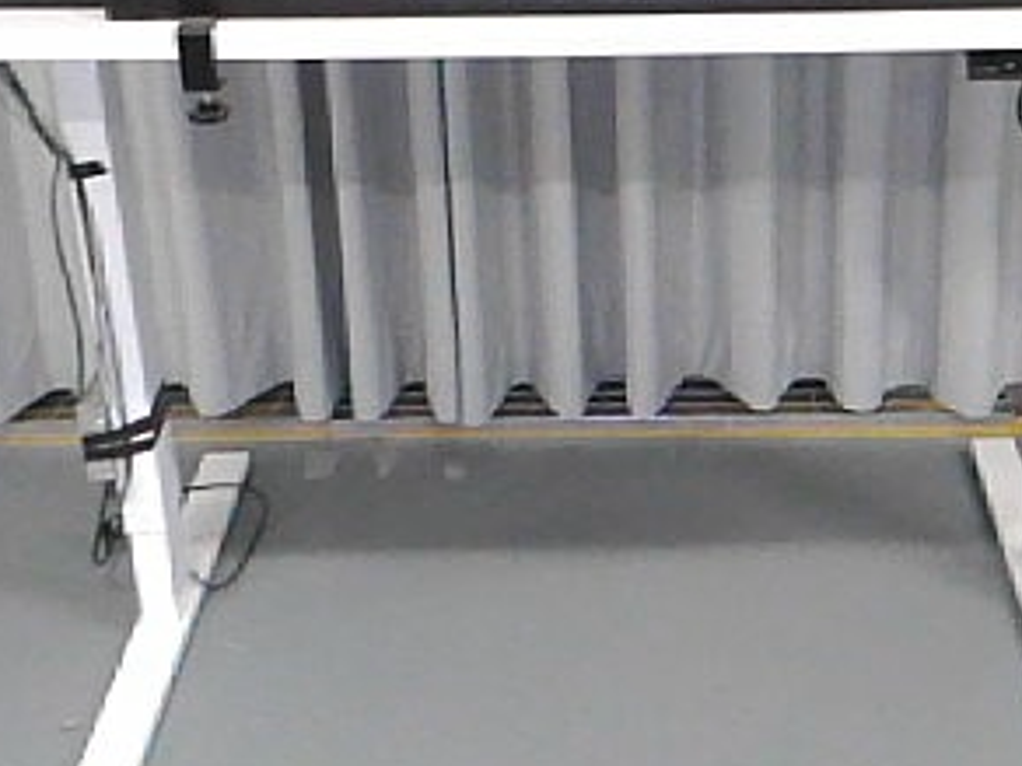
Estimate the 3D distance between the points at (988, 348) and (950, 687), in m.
0.627
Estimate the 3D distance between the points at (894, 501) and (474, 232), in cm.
68.3
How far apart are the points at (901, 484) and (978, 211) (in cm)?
39.3
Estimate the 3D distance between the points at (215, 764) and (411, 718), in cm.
21.7
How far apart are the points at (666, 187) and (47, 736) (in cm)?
103.1
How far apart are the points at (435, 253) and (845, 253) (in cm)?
56.3
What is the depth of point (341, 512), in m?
2.316
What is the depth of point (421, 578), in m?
2.161
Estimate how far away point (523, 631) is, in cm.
206.2
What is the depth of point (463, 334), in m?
2.353
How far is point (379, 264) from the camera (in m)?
2.386
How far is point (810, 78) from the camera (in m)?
2.301
